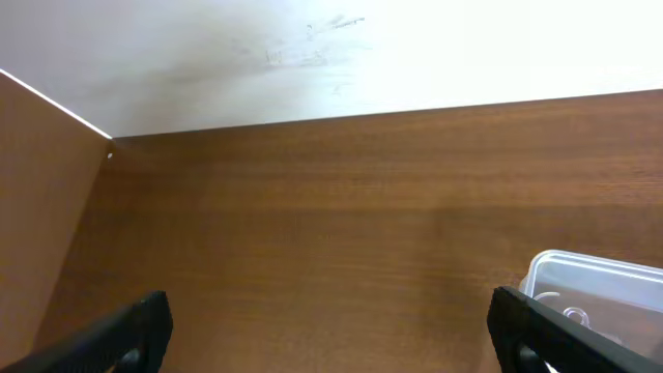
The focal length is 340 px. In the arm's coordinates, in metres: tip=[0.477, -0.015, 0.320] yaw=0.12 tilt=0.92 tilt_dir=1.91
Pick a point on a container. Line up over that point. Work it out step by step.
Container: pixel (604, 291)
Where the gripper would land: (411, 334)
Error right in the picture ≈ 0.194 m
Error up in the picture ≈ 0.037 m
Picture right, in the arm's axes = (cos(yaw), sin(yaw)) = (cos(0.12), sin(0.12)) = (0.993, 0.120)
Picture up, in the arm's axes = (-sin(yaw), cos(yaw)) = (-0.120, 0.993)
Move = error right × picture right + error up × picture up = 0.194 × (0.993, 0.120) + 0.037 × (-0.120, 0.993) = (0.188, 0.060) m
New position = tip + move = (0.477, -0.015) + (0.188, 0.060) = (0.665, 0.045) m
Distance to move = √(0.188² + 0.060²) = 0.197 m
Lined up before moving (within 0.02 m)? 0.197 ≥ 0.02, so no
